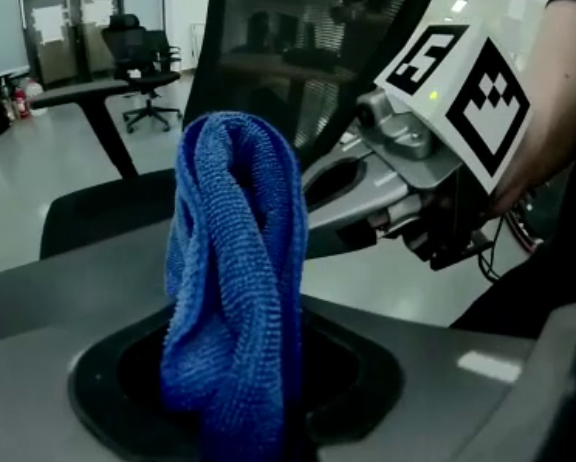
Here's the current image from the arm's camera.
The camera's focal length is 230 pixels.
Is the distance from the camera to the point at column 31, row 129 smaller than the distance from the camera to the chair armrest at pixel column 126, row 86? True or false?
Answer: false
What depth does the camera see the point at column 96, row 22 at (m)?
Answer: Looks like 1.830 m.
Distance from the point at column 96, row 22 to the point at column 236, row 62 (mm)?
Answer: Just about 4084 mm.
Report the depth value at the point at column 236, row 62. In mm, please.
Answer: Roughly 376 mm from the viewpoint.
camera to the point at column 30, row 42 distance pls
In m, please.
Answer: Around 1.216 m.
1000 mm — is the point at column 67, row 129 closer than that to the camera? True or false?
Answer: false
